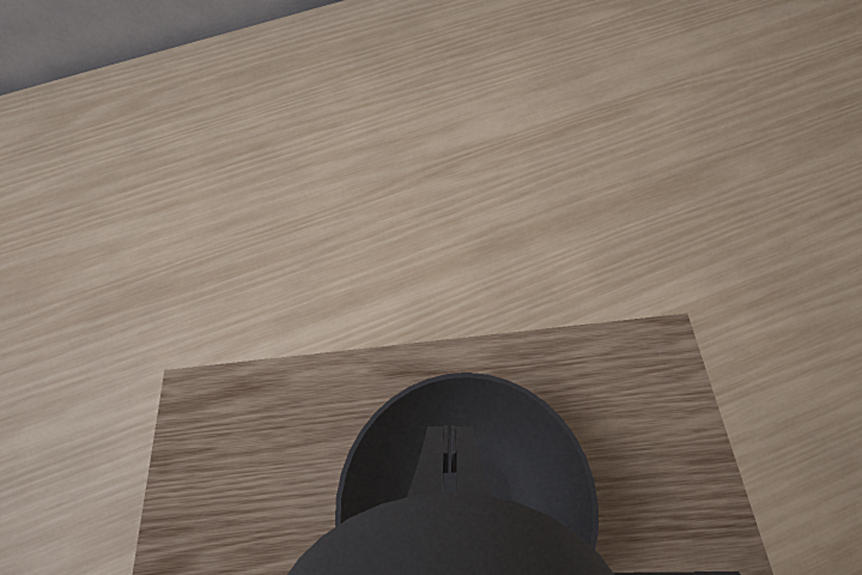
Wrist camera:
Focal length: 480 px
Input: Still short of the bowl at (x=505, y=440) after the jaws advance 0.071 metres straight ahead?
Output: yes
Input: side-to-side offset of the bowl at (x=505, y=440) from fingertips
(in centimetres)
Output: right by 3.6 centimetres
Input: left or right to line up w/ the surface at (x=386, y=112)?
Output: left
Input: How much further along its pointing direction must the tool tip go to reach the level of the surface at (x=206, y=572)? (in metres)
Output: approx. 0.106 metres
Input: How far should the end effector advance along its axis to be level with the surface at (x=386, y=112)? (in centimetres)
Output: approx. 31.2 centimetres
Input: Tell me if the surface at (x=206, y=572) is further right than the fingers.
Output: no
